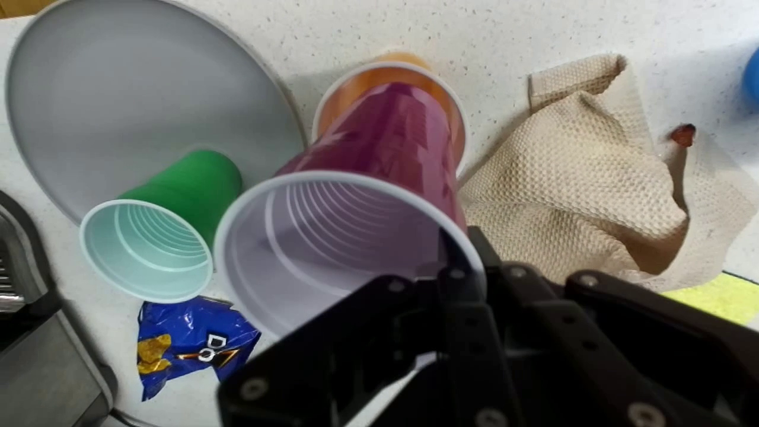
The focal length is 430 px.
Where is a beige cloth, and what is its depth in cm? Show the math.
Position in the image: (573, 194)
Endpoints: (516, 129), (723, 257)
Span in the image = √((723 - 516)² + (257 - 129)²) = 243 px
Physical span ≈ 19.5 cm
Distance from the camera = focal length × physical span / span in the image = 430 × 19.5 / 243 = 34.5 cm
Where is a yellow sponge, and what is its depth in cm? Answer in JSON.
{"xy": [726, 297], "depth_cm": 41.6}
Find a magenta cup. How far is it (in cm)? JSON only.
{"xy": [335, 224], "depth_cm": 20.3}
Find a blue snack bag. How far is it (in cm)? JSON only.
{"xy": [196, 335], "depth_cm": 47.4}
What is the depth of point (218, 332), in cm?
47.3
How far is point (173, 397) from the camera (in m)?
0.571
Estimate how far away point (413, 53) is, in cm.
33.7
